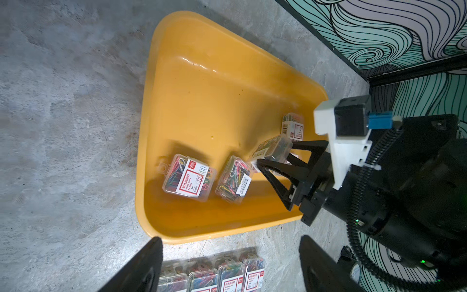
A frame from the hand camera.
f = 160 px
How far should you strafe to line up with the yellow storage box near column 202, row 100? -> left by 4.6cm
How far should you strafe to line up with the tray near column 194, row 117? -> left by 5.7cm
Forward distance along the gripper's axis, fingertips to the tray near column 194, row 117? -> 19.4cm
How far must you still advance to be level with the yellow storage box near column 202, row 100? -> 21.0cm
